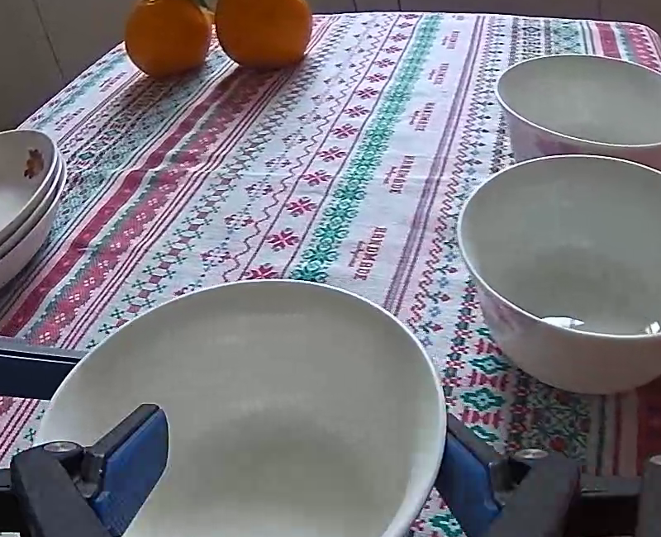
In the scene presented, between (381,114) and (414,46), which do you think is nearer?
(381,114)

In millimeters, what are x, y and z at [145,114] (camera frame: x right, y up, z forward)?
(-149, 126, 473)

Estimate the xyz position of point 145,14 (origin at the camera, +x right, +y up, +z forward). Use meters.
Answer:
(-0.159, 0.222, 0.487)

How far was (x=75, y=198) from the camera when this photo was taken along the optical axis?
0.394 m

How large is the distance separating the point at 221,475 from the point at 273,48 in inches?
15.27

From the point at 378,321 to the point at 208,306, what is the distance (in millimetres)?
50

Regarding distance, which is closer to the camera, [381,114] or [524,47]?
[381,114]

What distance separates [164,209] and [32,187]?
100 millimetres

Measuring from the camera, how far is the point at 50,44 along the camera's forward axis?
1.294 metres

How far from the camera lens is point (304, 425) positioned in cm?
16.9

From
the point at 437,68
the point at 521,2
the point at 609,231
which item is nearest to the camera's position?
the point at 609,231

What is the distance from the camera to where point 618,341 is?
0.174 m

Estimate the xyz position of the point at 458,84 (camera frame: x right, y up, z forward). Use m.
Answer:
(0.094, 0.134, 0.430)

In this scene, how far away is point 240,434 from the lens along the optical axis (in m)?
0.171

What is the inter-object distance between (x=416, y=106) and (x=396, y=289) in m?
0.182

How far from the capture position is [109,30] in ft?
4.089

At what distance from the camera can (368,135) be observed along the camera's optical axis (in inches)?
15.38

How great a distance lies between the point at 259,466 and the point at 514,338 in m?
0.097

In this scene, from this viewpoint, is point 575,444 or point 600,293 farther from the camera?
point 600,293

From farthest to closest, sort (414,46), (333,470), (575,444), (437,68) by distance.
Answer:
(414,46) > (437,68) > (575,444) > (333,470)

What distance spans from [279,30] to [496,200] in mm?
293

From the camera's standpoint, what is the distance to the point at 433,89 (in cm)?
42.9

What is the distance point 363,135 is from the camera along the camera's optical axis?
39.1cm
